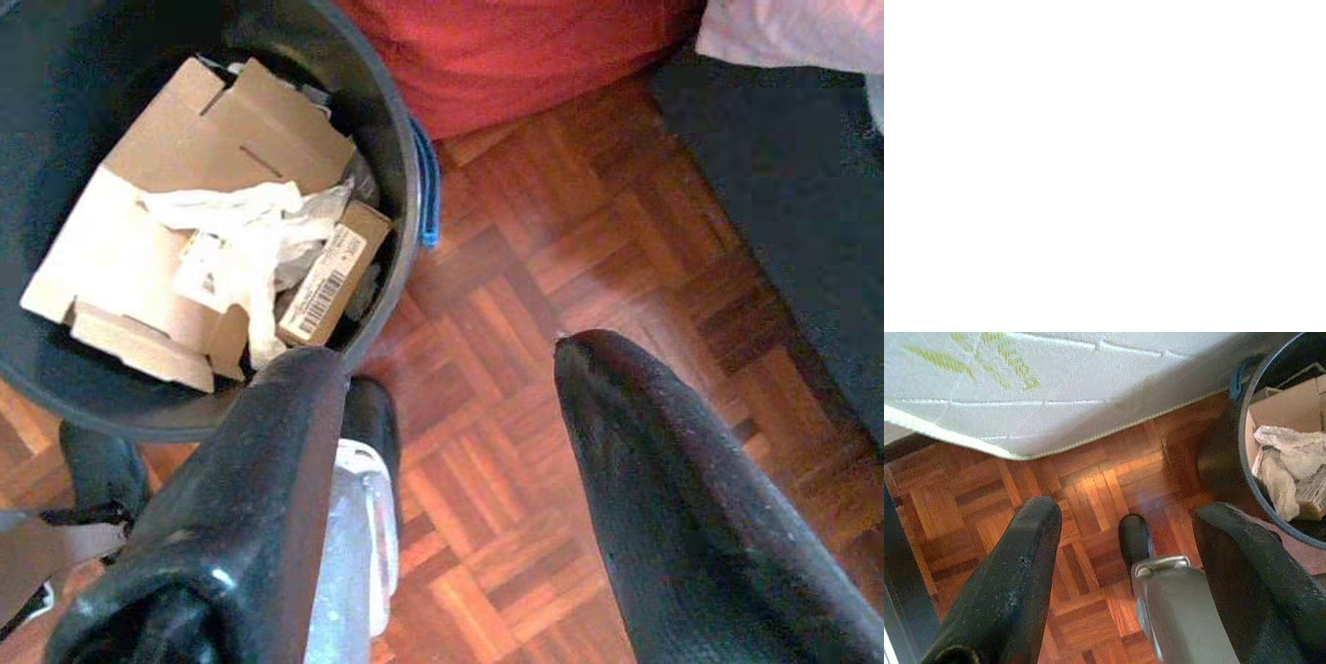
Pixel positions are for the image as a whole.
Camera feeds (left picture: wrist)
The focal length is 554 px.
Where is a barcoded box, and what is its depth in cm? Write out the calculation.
Location: (328, 271)
Edge pixels: (314, 266), (355, 290)
Apparent size = √((355 − 314)² + (290 − 266)²) = 48 px
Physical size ≈ 3.8 cm
Distance from the camera = focal length × physical size / apparent size = 554 × 3.8 / 48 = 43.9 cm
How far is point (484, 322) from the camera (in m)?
0.63
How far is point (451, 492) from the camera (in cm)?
63.5
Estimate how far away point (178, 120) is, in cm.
40.5
